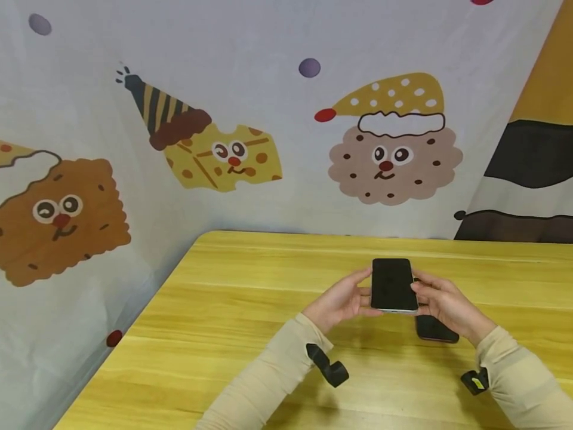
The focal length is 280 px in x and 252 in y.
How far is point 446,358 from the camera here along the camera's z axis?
44.6 cm

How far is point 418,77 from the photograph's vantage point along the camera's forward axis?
1.459 feet

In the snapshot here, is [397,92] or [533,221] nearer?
[397,92]

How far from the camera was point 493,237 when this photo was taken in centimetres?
66.8

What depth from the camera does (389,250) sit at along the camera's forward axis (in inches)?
26.81

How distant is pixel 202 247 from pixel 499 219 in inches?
29.56

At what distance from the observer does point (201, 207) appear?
0.801 metres

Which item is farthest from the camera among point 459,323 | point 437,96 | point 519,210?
point 519,210

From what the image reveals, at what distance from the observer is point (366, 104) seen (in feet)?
1.618

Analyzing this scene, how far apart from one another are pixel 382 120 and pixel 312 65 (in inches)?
6.44

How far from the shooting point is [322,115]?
527mm

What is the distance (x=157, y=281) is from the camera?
698mm

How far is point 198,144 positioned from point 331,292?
475 millimetres

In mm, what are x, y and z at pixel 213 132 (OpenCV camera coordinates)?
(-157, -197, 632)

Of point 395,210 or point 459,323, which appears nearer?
point 459,323

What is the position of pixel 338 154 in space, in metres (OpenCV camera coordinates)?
(0.108, -0.139, 0.577)

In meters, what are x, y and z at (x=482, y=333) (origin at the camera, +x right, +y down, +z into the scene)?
(0.267, 0.179, 0.352)

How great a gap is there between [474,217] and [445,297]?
1.191 feet

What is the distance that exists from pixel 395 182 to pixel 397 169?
0.122 feet

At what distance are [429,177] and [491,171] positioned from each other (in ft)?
0.403

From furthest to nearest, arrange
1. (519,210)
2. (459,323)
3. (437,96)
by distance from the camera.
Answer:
(519,210) > (437,96) > (459,323)

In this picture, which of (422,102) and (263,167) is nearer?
(422,102)

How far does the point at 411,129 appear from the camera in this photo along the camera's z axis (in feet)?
1.669
